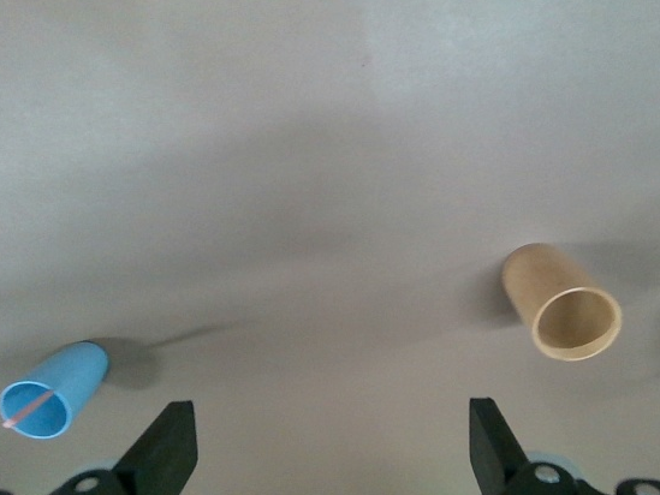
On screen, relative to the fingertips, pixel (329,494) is lower.
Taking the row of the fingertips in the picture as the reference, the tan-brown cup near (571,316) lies above it.
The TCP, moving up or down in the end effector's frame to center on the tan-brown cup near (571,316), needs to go 0.069 m down.
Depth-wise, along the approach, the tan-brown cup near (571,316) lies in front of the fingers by 0.334 m.
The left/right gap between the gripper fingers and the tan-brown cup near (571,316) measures 0.240 m right.
